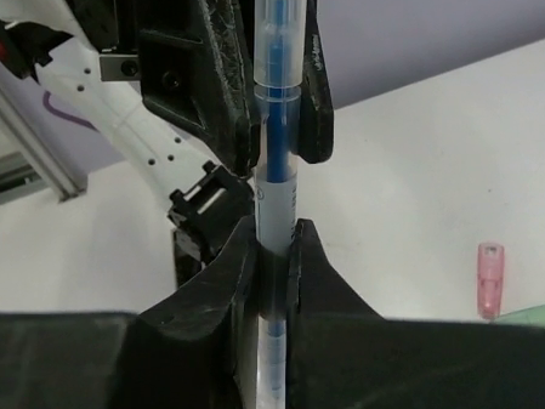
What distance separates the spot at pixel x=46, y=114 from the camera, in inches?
28.4
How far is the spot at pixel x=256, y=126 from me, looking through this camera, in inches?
4.1
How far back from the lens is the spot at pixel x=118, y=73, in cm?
17.6
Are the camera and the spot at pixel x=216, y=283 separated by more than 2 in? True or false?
true
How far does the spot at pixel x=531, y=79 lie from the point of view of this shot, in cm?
68.8
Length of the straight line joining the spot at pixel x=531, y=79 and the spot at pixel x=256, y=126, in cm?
72.6
